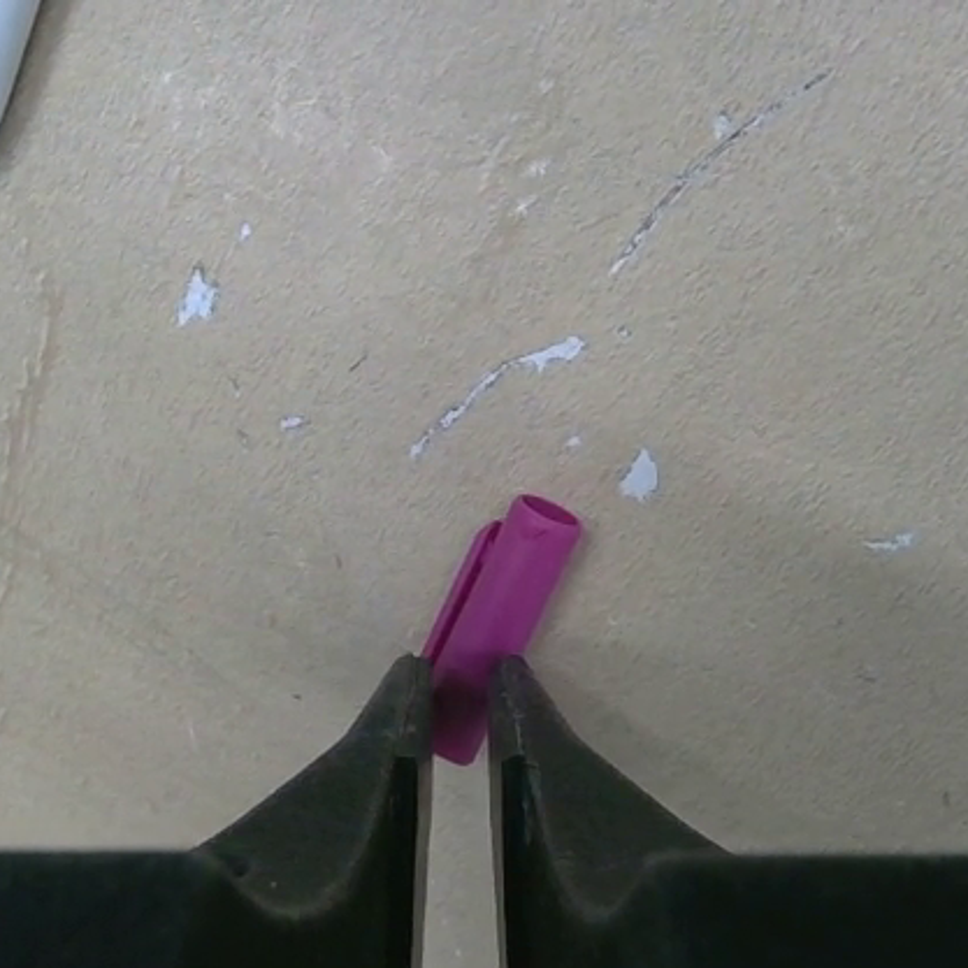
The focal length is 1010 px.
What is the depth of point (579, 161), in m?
0.135
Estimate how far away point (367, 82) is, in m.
0.137
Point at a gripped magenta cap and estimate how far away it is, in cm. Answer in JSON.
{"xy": [504, 593], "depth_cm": 14.8}
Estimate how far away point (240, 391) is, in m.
0.153
